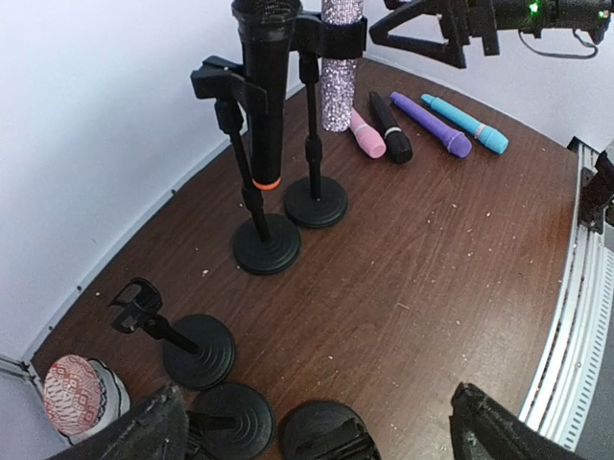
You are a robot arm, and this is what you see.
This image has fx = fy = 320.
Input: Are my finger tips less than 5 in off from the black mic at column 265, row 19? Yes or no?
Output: No.
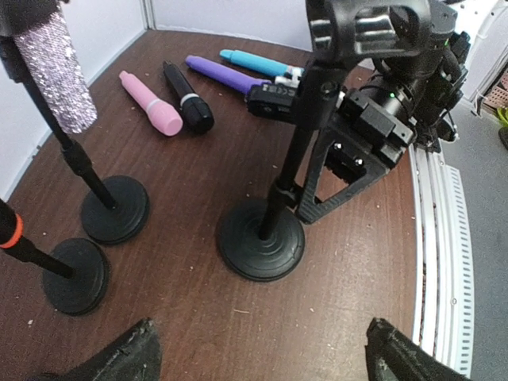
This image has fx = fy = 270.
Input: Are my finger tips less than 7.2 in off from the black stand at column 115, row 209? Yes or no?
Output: No.
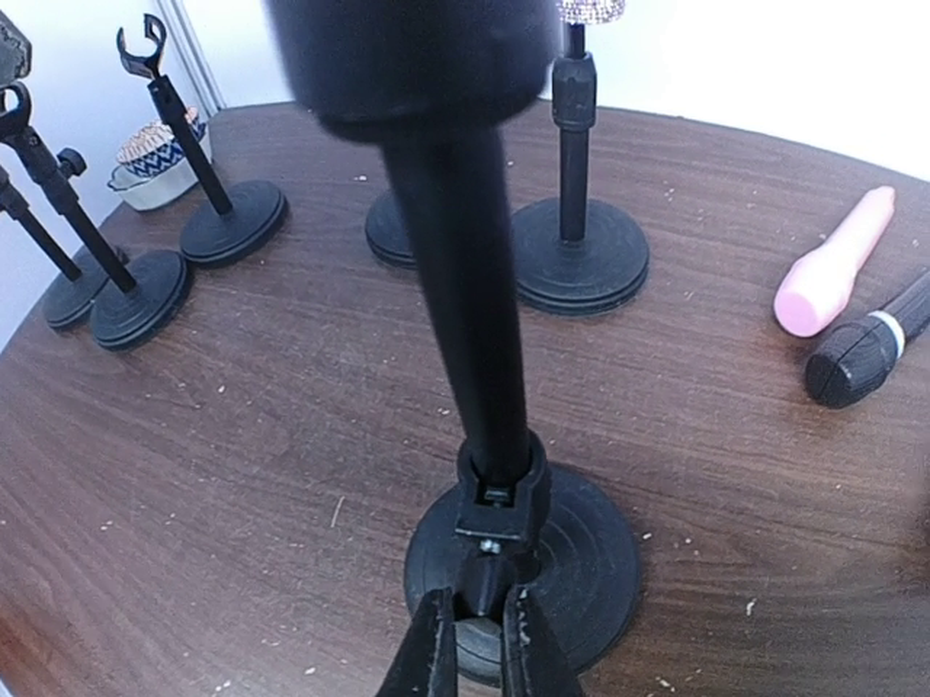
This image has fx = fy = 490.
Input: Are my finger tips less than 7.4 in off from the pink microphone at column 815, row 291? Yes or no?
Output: No.
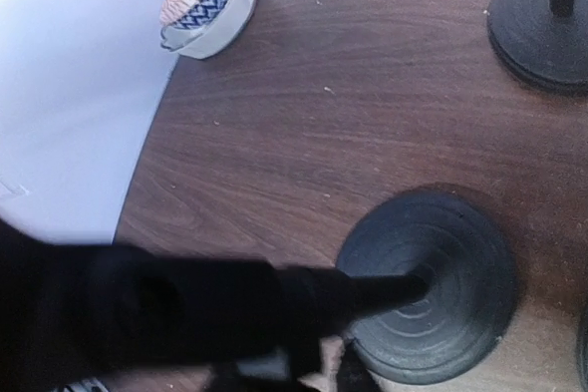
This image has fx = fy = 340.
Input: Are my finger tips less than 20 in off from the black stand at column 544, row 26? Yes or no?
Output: Yes.
